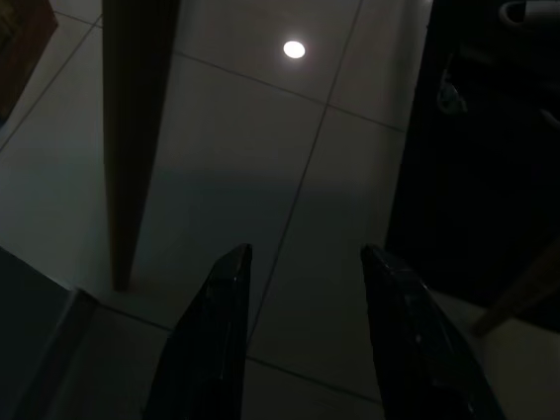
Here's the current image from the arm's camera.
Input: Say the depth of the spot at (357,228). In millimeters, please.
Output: 848 millimetres
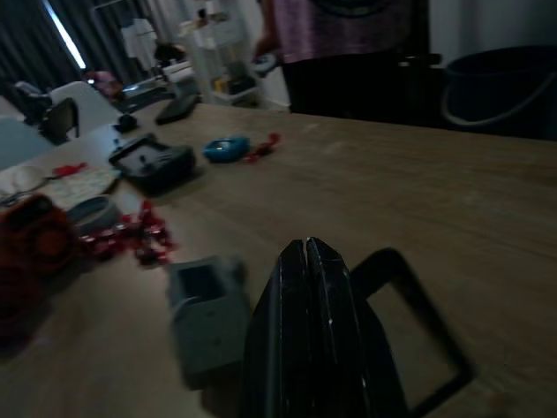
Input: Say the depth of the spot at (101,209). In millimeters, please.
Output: 522 millimetres
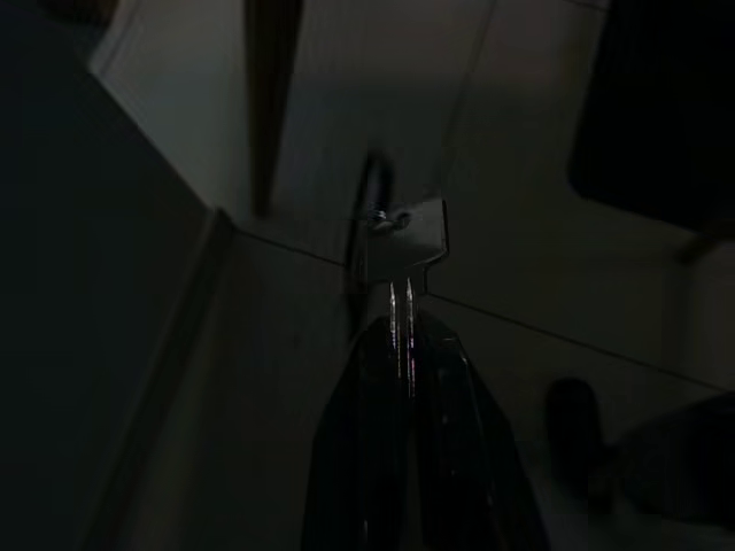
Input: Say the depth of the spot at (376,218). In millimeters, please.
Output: 132 millimetres
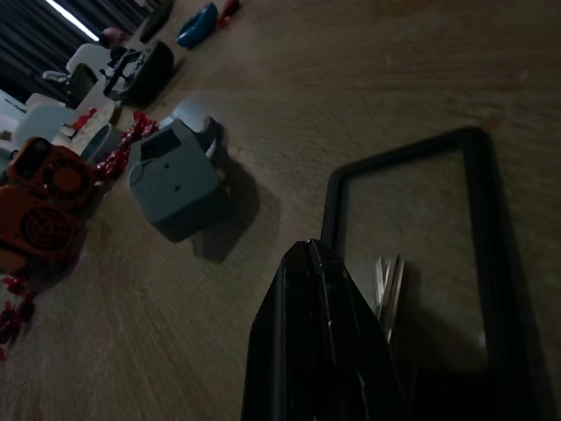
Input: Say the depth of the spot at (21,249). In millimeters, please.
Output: 376 millimetres
